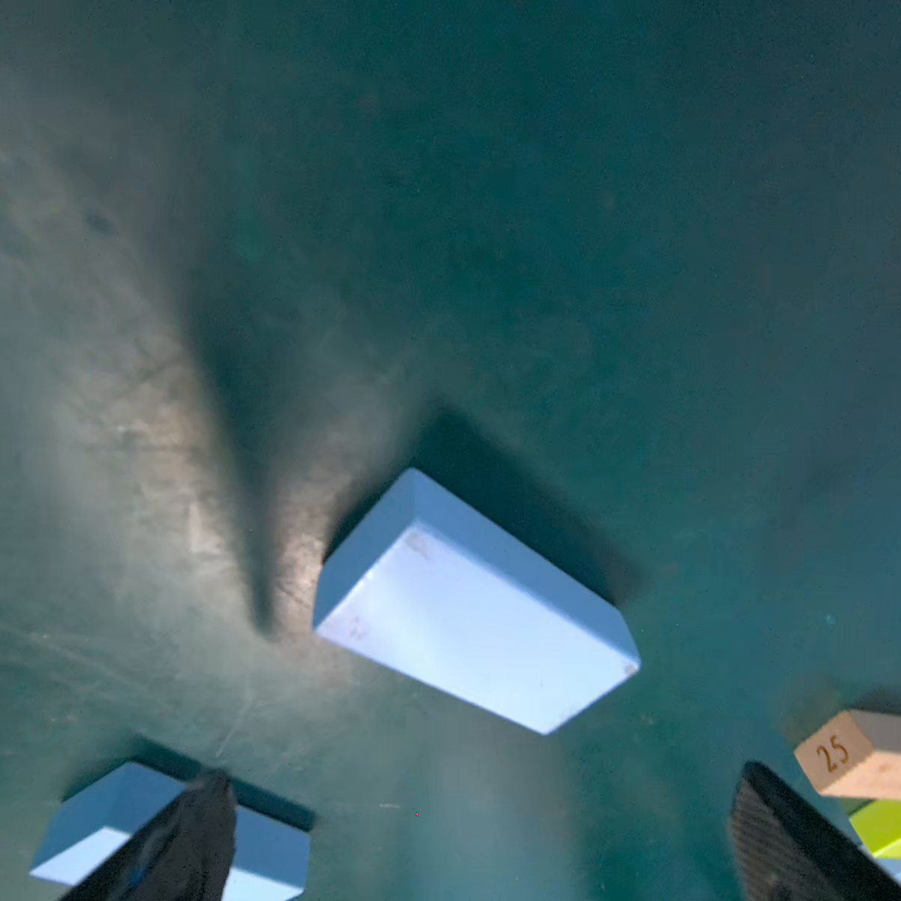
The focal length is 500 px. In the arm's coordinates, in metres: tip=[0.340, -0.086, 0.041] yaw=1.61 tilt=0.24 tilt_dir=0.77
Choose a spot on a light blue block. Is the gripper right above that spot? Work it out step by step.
Light blue block: at (439, 595)
Spot straight below the gripper: (479, 703)
Offset right in the image: about -0.006 m
Offset up in the image: about 0.031 m
Image right, in the arm's axes = (cos(yaw), sin(yaw)) = (cos(1.61), sin(1.61)) = (-0.039, 0.999)
Image up, in the arm's axes = (-sin(yaw), cos(yaw)) = (-0.999, -0.039)
Move = offset right * image right + offset up * image up = -0.006 * (-0.039, 0.999) + 0.031 * (-0.999, -0.039) = (-0.031, -0.007) m
Target = tip + move = (0.340, -0.086) + (-0.031, -0.007) = (0.309, -0.093) m
Distance to move = sqrt((-0.031)^2 + (-0.007)^2) = 0.032 m
Lined up (within 0.02 m)? 0.032 >= 0.02, so no
